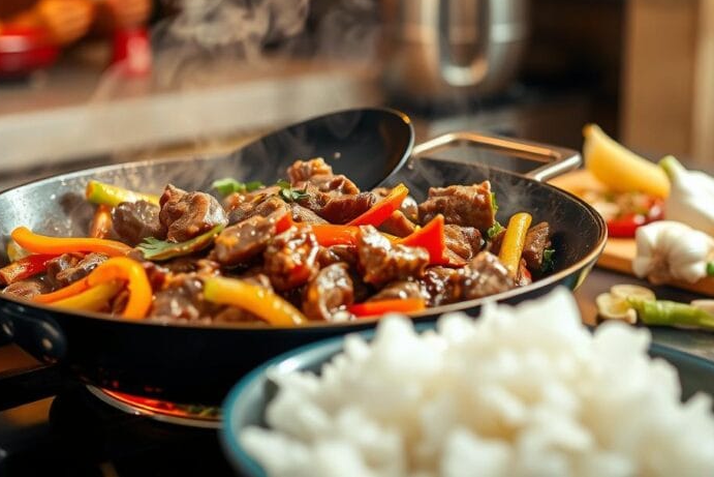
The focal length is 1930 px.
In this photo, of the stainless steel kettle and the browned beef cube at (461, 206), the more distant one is the stainless steel kettle.
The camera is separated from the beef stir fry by 82.1 centimetres.
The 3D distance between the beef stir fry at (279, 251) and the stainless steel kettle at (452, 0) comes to 109.8 centimetres.
